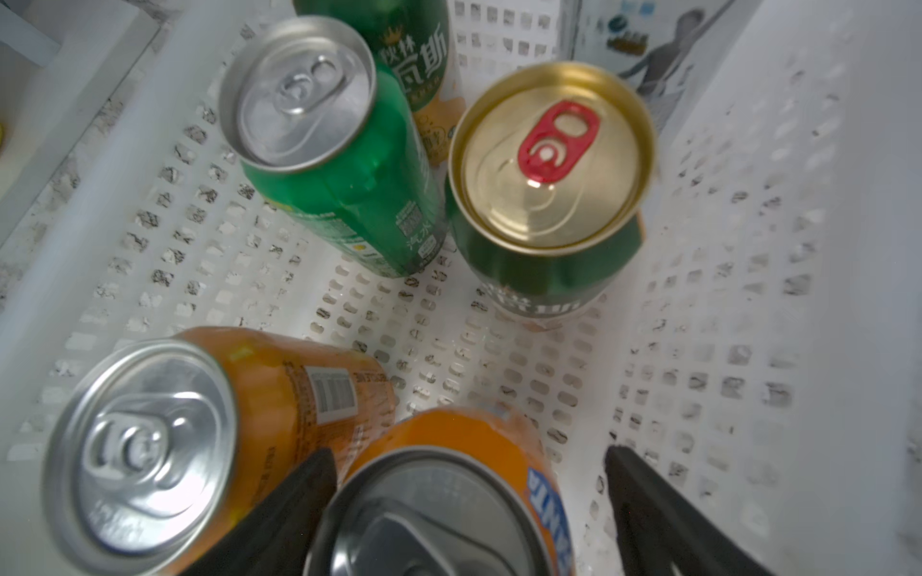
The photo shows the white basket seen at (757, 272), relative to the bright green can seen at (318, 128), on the right.
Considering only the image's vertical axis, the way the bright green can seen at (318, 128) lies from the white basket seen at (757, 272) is up.
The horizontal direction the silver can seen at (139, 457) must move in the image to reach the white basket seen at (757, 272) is right.
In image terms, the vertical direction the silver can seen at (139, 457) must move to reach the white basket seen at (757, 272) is up.
